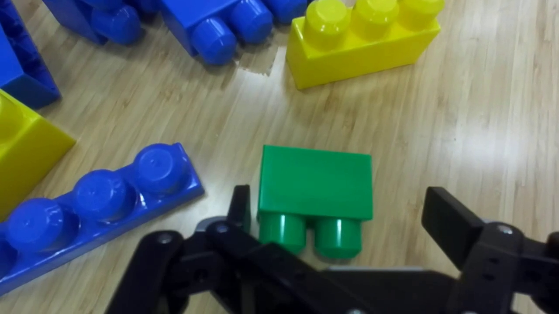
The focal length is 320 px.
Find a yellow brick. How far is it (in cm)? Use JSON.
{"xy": [362, 47], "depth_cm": 20.8}
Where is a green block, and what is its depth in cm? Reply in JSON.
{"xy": [316, 183], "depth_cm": 17.4}
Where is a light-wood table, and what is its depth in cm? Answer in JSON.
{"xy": [493, 100], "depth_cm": 23.9}
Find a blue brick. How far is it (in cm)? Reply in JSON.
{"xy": [102, 198], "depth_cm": 16.6}
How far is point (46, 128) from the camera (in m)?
0.19
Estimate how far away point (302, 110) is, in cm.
22.9
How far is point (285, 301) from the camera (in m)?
0.08
